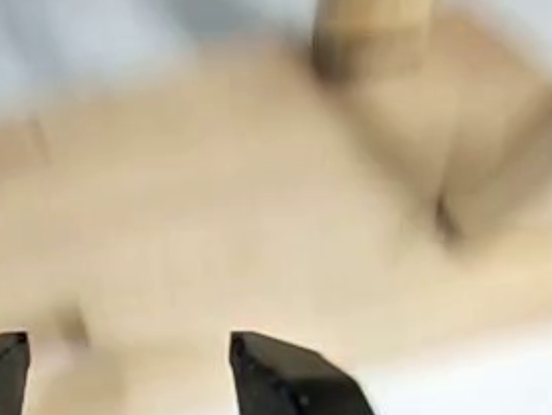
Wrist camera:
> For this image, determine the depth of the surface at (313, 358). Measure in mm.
I'd estimate 83 mm.
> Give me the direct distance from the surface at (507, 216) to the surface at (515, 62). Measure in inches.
About 2.9 in.
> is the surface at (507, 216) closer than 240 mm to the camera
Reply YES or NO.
YES
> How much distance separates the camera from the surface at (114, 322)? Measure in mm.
About 145 mm from the camera.
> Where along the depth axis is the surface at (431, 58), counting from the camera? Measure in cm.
Somewhere near 21.7 cm.
